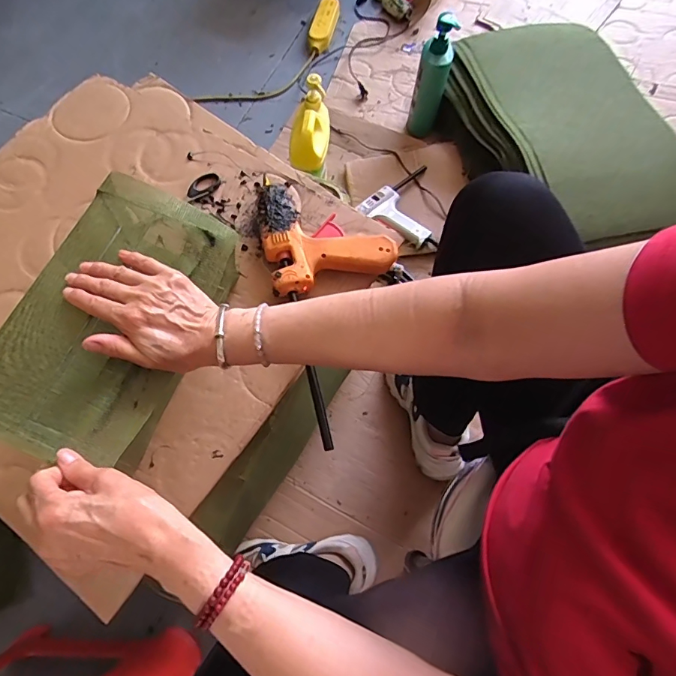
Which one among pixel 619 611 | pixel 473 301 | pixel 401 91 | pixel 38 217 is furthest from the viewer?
pixel 401 91

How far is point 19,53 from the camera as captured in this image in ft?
3.475

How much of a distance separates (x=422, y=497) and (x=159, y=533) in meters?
0.592

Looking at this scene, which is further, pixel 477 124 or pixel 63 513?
pixel 477 124

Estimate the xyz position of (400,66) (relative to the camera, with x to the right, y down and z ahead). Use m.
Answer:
(0.151, -0.708, 1.166)

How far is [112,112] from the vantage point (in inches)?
24.88

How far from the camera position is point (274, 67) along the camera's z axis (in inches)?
45.86

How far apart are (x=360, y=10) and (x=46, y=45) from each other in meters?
0.853

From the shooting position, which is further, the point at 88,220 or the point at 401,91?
the point at 401,91

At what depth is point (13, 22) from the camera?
1062mm

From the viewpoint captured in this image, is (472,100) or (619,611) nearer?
(619,611)

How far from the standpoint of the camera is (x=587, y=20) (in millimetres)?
1291

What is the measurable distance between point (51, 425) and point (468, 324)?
1.146 feet

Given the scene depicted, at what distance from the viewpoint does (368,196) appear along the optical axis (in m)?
0.997

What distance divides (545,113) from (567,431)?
32.27 inches

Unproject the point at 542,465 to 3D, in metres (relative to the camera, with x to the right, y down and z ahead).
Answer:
(0.190, 0.121, 0.443)

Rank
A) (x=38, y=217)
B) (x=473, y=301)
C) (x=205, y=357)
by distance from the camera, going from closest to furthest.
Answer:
1. (x=473, y=301)
2. (x=205, y=357)
3. (x=38, y=217)

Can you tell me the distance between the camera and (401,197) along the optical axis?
1009 millimetres

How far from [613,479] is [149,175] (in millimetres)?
629

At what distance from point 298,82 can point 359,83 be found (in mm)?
157

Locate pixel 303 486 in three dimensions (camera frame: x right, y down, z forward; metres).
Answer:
(-0.069, 0.269, 0.791)

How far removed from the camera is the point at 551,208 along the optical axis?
53.7 cm

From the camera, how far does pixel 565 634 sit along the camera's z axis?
0.283 metres
